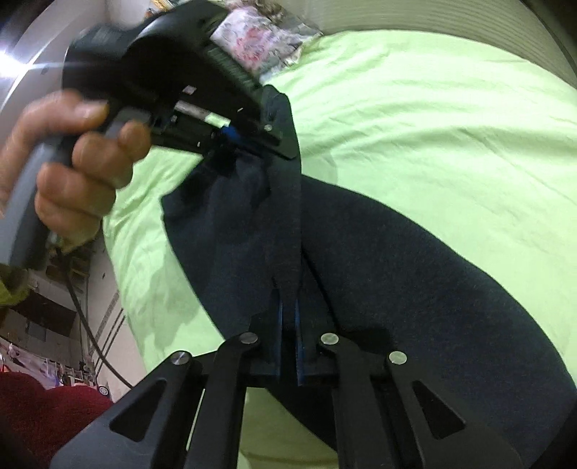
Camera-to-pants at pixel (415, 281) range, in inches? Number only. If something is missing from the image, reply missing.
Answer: 4.2
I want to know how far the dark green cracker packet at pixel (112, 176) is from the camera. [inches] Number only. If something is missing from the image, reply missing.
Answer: missing
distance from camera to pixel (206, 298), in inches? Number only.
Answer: 6.3
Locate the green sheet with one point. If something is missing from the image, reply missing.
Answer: (451, 126)
